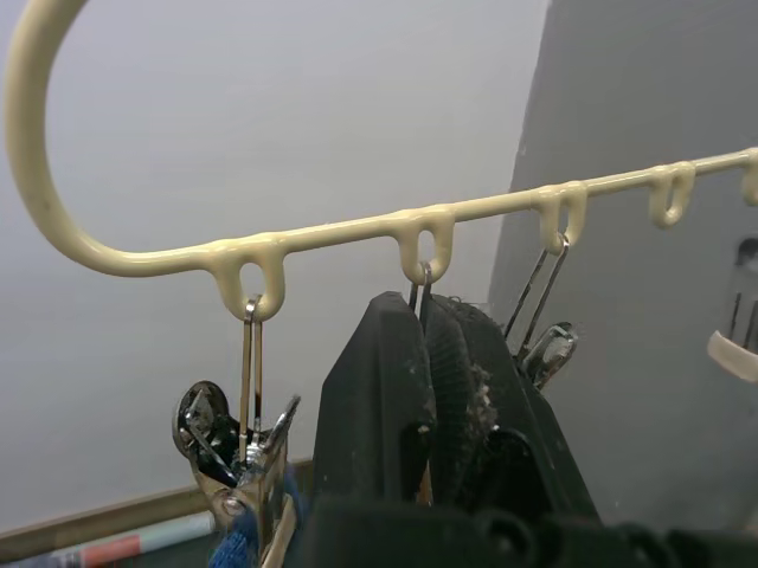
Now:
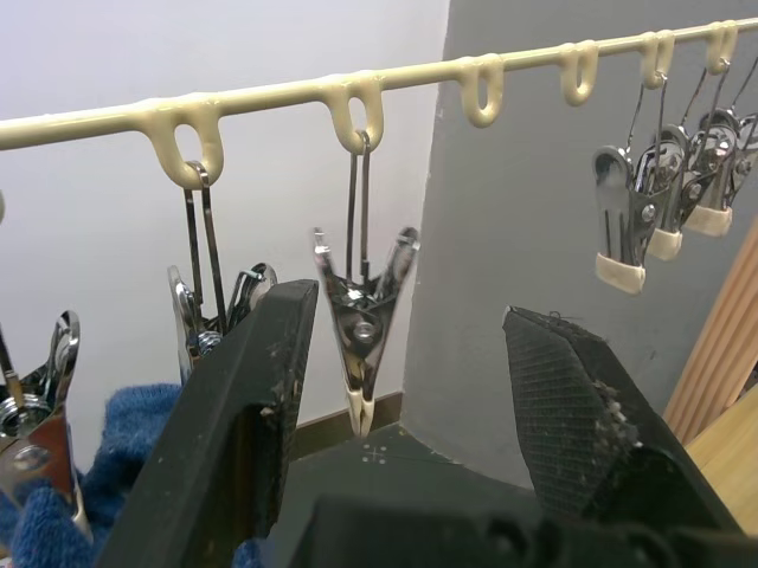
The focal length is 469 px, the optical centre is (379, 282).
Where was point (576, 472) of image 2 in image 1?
on the gripper
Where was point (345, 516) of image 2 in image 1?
on the gripper
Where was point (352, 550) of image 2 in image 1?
on the gripper
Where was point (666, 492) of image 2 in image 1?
on the gripper
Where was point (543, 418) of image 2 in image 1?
on the gripper
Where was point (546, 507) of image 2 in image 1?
on the gripper
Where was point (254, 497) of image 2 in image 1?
on the gripper
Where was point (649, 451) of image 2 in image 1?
on the gripper
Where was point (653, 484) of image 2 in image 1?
on the gripper
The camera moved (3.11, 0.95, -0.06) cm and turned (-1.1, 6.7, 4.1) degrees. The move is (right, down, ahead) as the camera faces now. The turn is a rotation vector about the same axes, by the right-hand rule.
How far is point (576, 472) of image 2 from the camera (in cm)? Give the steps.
In image 1: it moves with the camera, so can't triangulate
Depth ≈ 7.2 cm
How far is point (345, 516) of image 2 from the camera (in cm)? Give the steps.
In image 1: it moves with the camera, so can't triangulate
Depth ≈ 4.6 cm
